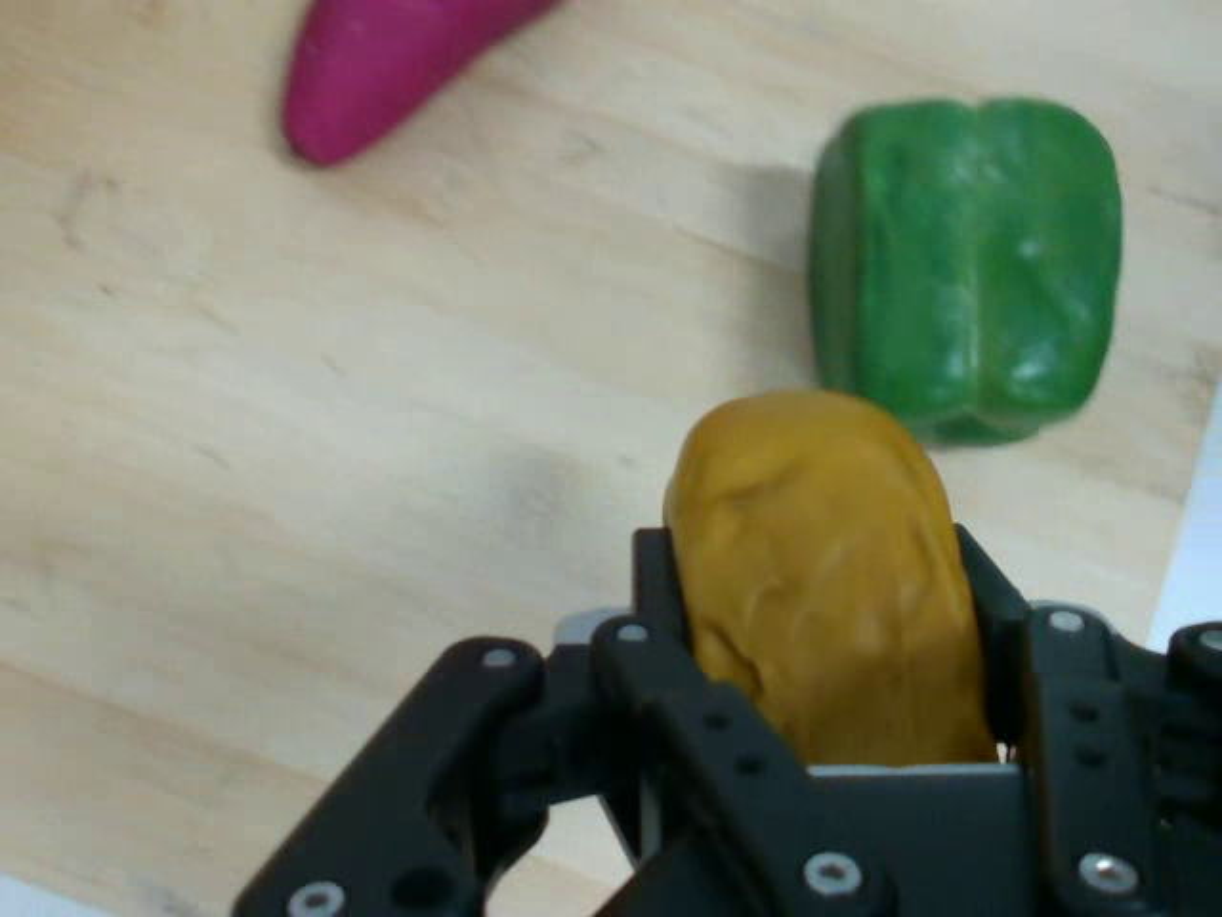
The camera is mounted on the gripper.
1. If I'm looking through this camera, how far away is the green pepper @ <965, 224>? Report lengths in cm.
About 26.1cm
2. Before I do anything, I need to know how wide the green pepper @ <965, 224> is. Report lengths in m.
About 0.072m
